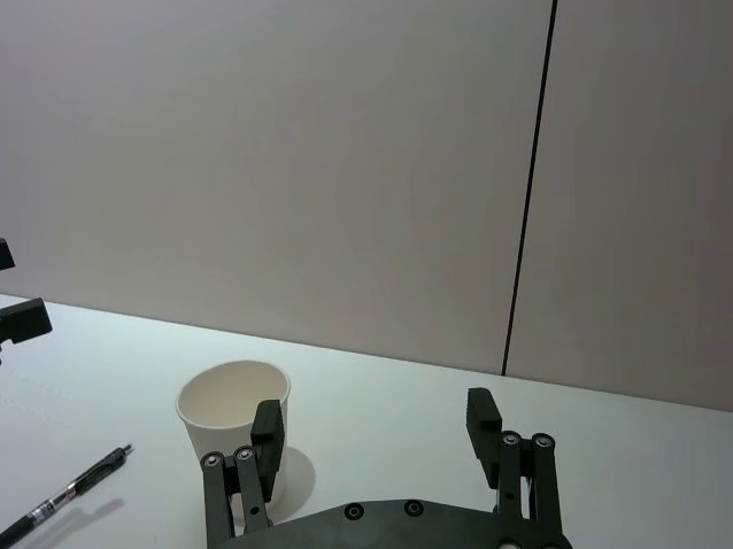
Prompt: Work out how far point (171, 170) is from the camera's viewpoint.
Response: approx. 64.7 centimetres

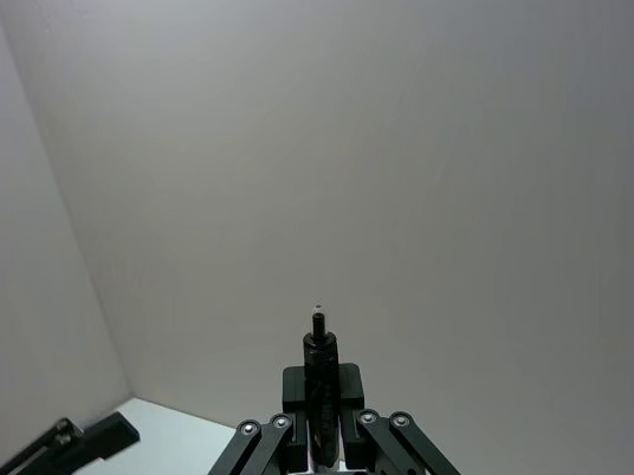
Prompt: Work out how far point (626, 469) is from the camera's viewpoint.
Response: approx. 44.1 centimetres

